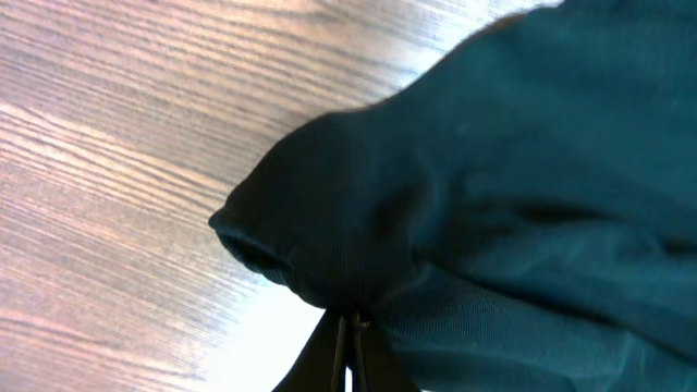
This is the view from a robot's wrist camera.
Q: What's farther from the viewpoint: pixel [22, 89] or pixel [577, 255]? Reply in plain English.
A: Of the pair pixel [22, 89] and pixel [577, 255], the one farther out is pixel [22, 89].
Q: What's farther from the viewpoint: pixel [77, 376] or pixel [192, 243]? Reply in plain English.
A: Of the pair pixel [77, 376] and pixel [192, 243], the one farther out is pixel [77, 376].
Q: i need the depth for pixel [241, 146]
Reply in plain English.
A: The distance from the camera to pixel [241, 146] is 0.234 m.
